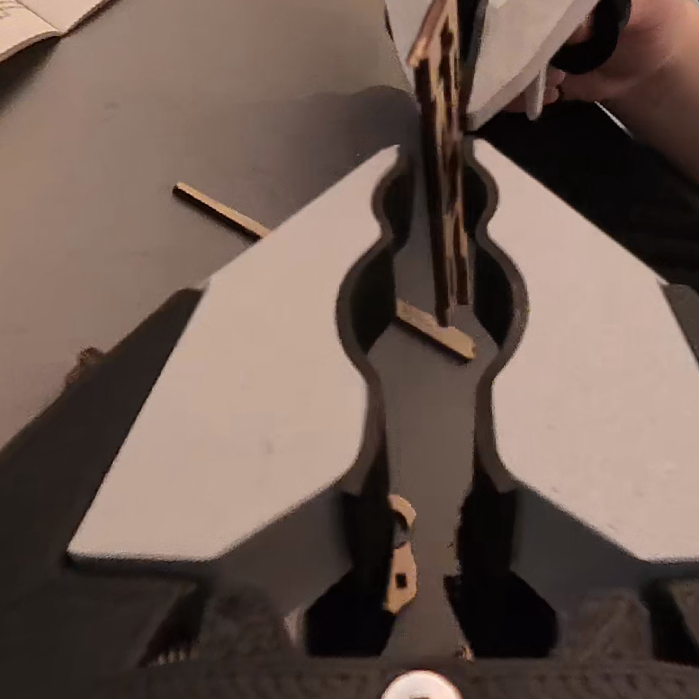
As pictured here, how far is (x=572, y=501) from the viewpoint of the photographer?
7.0 centimetres

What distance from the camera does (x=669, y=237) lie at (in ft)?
1.00

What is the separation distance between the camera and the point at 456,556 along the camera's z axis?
0.675 feet

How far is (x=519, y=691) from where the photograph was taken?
0.184 ft

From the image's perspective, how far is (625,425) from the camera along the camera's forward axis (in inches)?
2.98

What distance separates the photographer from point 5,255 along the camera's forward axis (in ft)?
0.57
